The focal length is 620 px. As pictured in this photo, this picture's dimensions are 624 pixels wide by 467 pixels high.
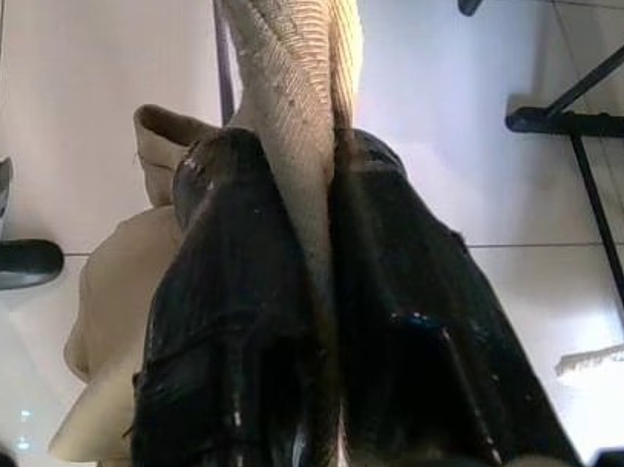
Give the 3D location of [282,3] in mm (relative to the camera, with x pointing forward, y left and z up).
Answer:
(69, 3, 26)

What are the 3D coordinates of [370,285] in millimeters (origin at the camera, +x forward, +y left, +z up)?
(62, -6, -5)

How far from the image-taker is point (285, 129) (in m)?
0.068

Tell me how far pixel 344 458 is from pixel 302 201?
30mm

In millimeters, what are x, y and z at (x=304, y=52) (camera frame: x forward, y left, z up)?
(69, 1, 21)

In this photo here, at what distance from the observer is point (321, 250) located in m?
0.066

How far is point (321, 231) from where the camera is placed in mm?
67

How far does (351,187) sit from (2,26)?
1.008 m

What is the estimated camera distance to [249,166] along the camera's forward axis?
72 millimetres

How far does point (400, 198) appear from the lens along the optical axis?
0.069 meters

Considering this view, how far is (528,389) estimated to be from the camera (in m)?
0.071

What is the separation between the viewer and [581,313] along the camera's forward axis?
3.325ft

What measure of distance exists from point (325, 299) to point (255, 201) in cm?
1.3

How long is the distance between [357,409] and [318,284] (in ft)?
0.047

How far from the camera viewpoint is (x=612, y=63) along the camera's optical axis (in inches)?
37.61

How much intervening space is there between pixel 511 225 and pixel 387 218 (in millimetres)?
1013

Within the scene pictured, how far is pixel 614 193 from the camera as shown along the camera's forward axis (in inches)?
43.79
